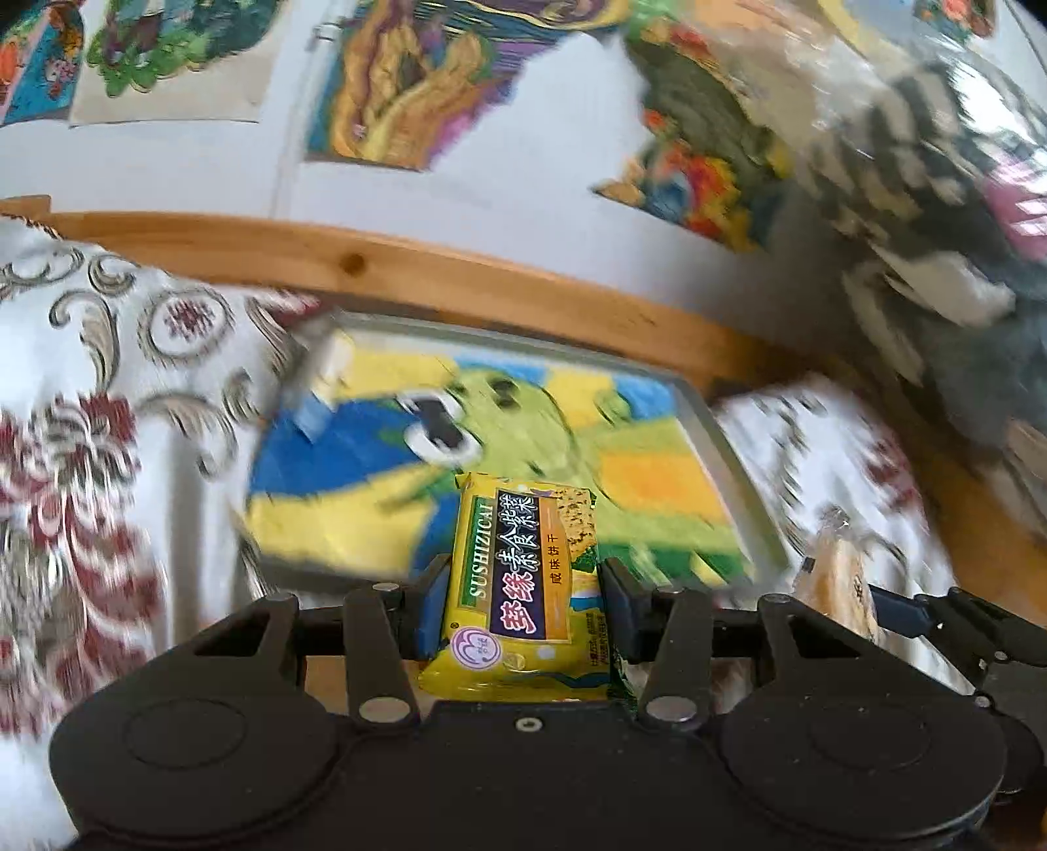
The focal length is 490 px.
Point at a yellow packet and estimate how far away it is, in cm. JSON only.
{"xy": [525, 628], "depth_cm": 12.5}
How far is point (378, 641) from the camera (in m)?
0.081
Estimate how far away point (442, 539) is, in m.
0.296
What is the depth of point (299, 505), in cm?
26.9
